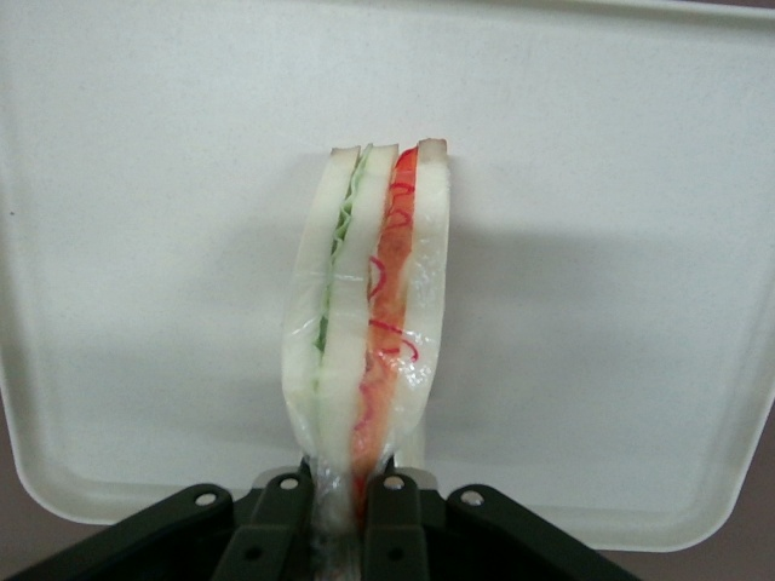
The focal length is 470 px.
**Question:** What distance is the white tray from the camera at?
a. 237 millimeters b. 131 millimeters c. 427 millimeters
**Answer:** a

